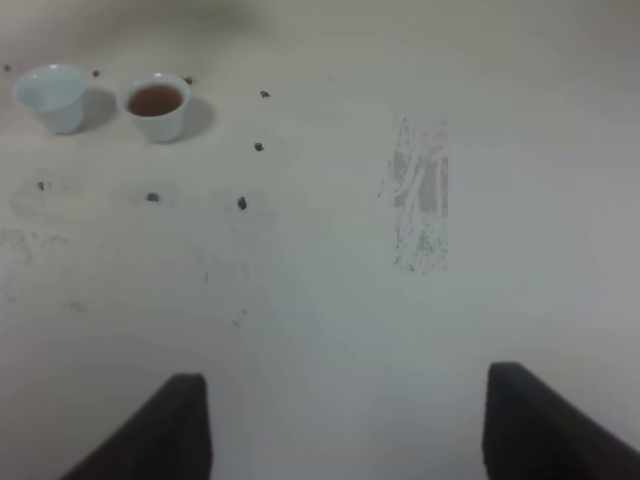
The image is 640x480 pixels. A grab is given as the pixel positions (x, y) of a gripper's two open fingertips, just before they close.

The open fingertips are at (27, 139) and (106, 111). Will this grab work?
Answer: Yes

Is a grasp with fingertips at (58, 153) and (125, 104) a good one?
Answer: No

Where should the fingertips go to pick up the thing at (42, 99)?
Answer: [[15, 123], [104, 95]]

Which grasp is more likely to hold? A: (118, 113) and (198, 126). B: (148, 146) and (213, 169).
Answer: A

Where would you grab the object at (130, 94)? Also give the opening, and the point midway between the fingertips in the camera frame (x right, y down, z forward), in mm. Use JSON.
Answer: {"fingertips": [[115, 126], [203, 107]], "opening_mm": 90, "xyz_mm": [-166, -111, 523]}

